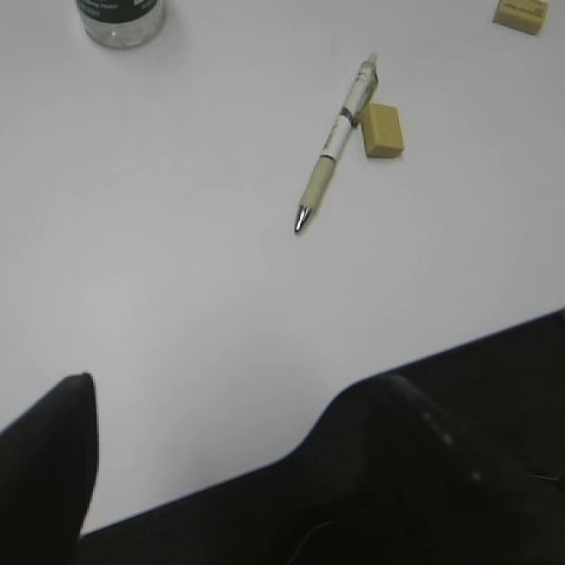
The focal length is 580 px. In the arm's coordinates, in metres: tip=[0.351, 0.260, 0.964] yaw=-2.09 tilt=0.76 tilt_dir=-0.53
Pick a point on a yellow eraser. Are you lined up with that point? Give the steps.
Yellow eraser: at (380, 124)
Where the gripper would land if lowered vertically: (217, 475)
Offset right in the picture: about 0.100 m
Offset up in the picture: about 0.209 m
Picture right, in the arm's axes = (cos(yaw), sin(yaw)) = (cos(-2.09), sin(-2.09)) = (-0.496, -0.868)
Picture up, in the arm's axes = (-sin(yaw), cos(yaw)) = (0.868, -0.496)
Move = offset right * picture right + offset up * picture up = 0.100 * (-0.496, -0.868) + 0.209 * (0.868, -0.496) = (0.132, -0.190) m
New position = tip + move = (0.351, 0.260) + (0.132, -0.190) = (0.483, 0.070) m
Length of the move = sqrt(0.132^2 + (-0.190)^2) = 0.231 m
Lined up (within 0.02 m)? 0.231 >= 0.02, so no
